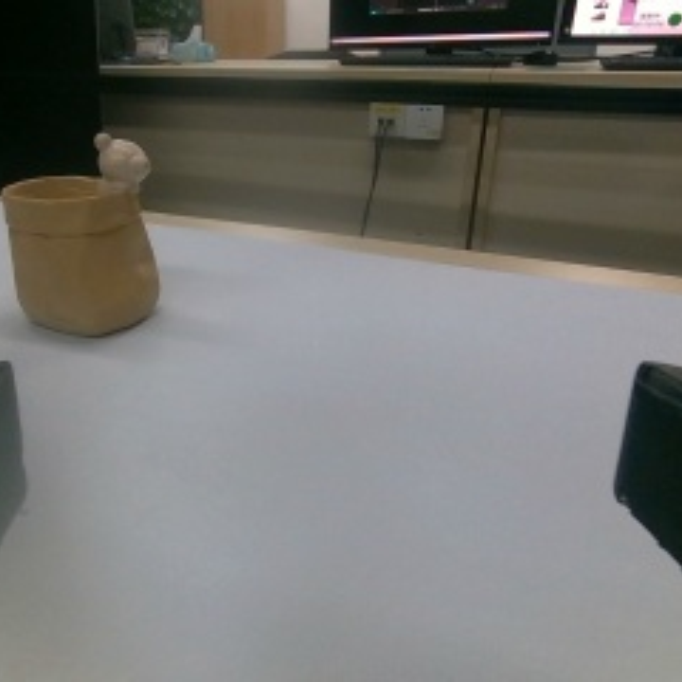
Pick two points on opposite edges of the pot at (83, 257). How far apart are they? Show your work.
Actual size ~ 7.5 cm
Edge pixels: (10, 241), (146, 230)
Apparent size = sqrt((146 - 10)**2 + (241 - 230)**2) = 136 px
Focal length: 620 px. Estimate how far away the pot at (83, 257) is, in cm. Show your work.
Distance = focal length * actual size / apparent size = 620 * 7.5 / 136 = 34.2 cm
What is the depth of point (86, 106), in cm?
147.9
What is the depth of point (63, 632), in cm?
18.0
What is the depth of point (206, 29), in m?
2.339
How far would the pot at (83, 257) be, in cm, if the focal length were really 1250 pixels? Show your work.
Distance = focal length * actual size / apparent size = 1250 * 7.5 / 136 = 68.9 cm
